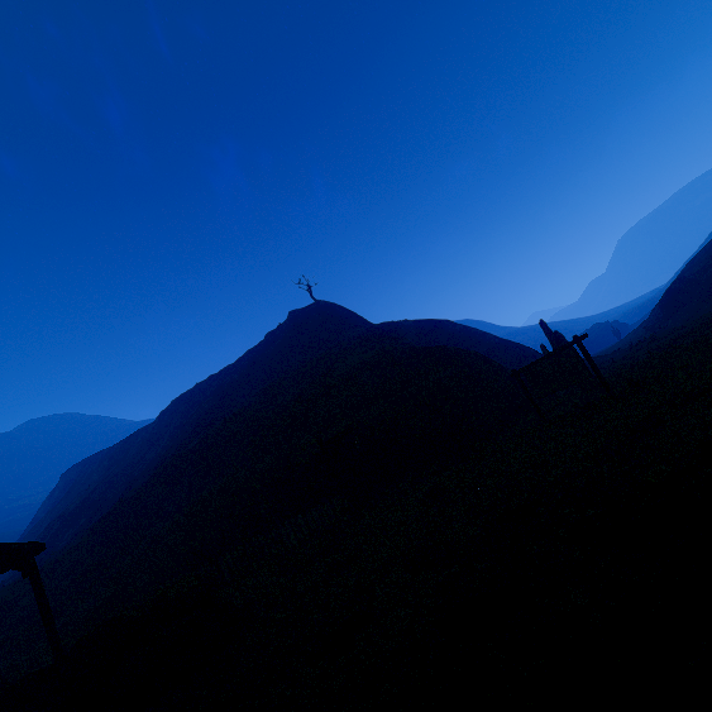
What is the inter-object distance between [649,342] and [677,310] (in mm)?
12943

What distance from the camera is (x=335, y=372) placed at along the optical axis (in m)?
26.1

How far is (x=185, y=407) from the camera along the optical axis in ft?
169

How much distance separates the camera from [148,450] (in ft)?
163

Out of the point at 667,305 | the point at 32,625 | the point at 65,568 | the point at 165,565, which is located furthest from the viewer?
the point at 667,305

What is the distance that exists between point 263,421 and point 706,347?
21278 mm

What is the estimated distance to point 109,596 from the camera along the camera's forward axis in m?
17.6

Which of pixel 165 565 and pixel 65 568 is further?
pixel 65 568

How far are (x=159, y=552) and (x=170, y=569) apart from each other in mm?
2100

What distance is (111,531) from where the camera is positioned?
26.2m

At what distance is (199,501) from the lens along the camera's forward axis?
19475 mm

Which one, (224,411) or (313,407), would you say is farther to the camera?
(224,411)

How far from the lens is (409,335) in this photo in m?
36.6

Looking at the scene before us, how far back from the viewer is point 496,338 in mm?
41531

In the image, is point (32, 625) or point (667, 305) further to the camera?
point (667, 305)

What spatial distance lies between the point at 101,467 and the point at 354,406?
52.7m

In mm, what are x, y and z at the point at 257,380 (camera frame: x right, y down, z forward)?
(-10099, 2541, 41409)

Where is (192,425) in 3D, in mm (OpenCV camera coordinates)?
(-16132, 6950, 39825)

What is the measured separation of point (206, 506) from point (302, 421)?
260 inches

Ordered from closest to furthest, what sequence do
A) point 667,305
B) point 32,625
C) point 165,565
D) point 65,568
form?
point 165,565, point 32,625, point 65,568, point 667,305

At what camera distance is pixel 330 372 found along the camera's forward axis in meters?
27.5

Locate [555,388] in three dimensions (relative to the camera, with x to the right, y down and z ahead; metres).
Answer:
(6.88, 1.16, 13.84)

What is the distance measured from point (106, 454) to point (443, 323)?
54.4 m
